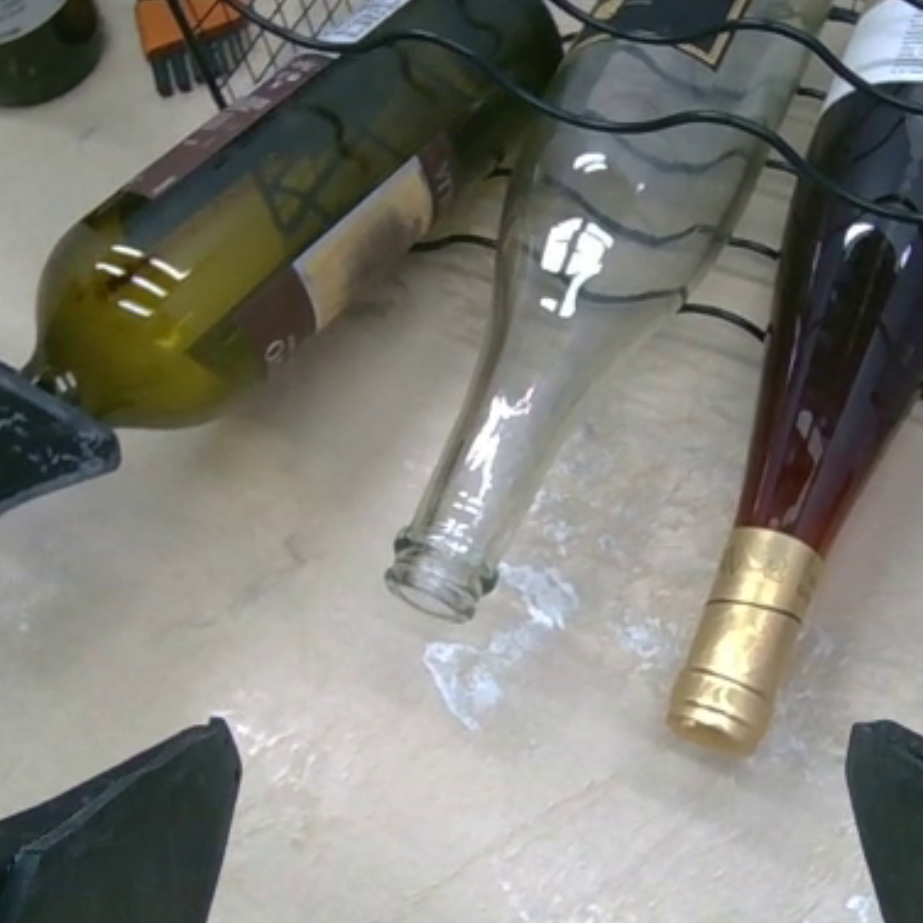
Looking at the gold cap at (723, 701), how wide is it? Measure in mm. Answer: 29
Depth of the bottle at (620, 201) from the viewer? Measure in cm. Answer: 34.6
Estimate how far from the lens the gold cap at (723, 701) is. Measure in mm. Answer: 301
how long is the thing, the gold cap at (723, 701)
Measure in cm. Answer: 6.5
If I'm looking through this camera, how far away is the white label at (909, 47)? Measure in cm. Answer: 35.5
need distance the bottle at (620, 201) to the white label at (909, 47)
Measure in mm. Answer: 112
